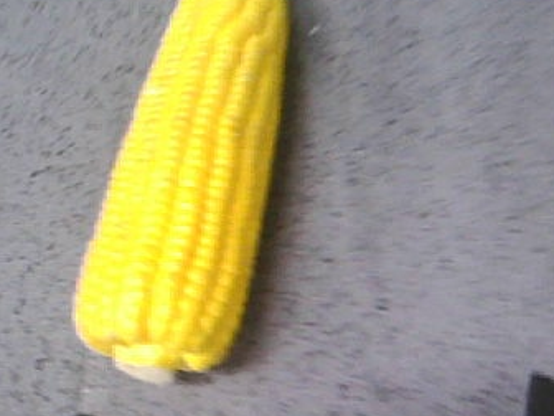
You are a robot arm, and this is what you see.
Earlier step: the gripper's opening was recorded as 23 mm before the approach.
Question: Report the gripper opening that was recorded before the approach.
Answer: The recorded gripper opening was 23 mm.

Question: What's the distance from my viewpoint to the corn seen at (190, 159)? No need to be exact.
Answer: It's about 26 centimetres away.

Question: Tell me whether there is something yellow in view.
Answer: Yes, there is a yellow ear of corn in view.

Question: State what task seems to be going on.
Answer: Possibly reaching to pick up the corn.

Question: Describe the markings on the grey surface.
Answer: The grey surface is speckled with small dark flecks.

